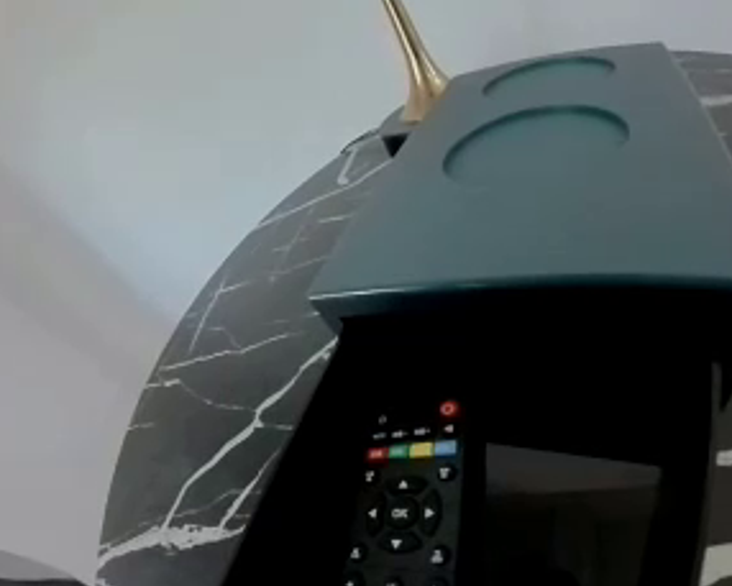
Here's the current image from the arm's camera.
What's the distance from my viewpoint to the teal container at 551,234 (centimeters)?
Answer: Maybe 11.6 cm.
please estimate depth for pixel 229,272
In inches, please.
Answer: Pixel 229,272 sits about 15.9 in away.
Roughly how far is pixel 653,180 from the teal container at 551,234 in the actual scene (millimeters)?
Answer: About 44 mm, straight-line.
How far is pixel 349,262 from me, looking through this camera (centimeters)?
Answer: 15.5 cm or so.
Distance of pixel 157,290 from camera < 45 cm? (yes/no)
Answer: no
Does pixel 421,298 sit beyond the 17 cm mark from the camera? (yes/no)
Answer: no
